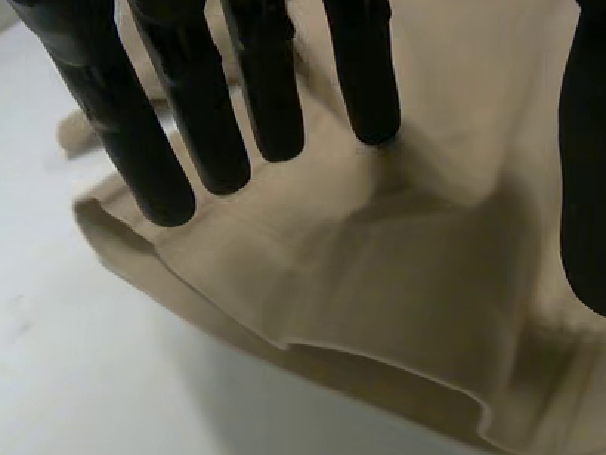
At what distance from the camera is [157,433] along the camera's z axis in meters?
0.280

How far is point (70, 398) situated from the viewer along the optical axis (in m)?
0.307

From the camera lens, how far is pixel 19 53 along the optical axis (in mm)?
682

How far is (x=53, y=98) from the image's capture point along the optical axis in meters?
0.571

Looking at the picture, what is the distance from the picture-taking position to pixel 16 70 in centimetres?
65.0

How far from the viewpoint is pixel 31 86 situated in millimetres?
603

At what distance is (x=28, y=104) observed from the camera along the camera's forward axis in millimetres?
567
